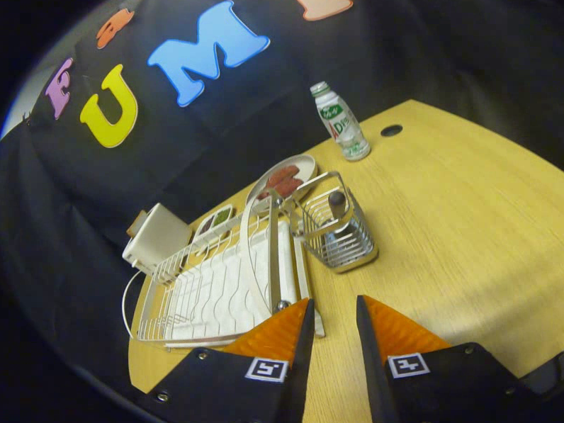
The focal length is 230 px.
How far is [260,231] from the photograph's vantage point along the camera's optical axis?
18.23 inches

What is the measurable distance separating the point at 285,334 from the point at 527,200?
30.0 cm

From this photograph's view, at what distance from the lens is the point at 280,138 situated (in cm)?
68.8

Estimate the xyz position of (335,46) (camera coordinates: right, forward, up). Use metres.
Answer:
(0.115, 0.483, 0.534)

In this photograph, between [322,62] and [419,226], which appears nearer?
[419,226]

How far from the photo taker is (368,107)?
595 mm

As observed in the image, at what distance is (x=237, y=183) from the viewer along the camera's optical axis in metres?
0.796

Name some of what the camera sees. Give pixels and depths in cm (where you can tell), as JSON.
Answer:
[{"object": "small wire basket", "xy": [336, 232]}, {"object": "dark rounded handle", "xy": [336, 203]}, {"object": "white wire rack", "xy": [212, 292]}, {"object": "round pale plate", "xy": [307, 165]}, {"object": "small capped bottle", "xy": [341, 122], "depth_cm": 39.7}]

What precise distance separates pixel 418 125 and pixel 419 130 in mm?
29

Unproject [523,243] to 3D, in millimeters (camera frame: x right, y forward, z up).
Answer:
(241, 138, -41)

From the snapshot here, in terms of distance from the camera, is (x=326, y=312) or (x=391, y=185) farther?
(x=391, y=185)

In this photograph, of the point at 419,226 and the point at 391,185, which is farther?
the point at 391,185

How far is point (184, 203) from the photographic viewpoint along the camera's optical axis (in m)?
0.848

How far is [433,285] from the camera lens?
18.8cm

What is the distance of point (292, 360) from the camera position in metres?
0.079

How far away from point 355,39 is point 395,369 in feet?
2.489

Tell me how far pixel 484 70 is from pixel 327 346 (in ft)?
2.683

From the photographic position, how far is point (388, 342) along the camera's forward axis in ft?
0.264
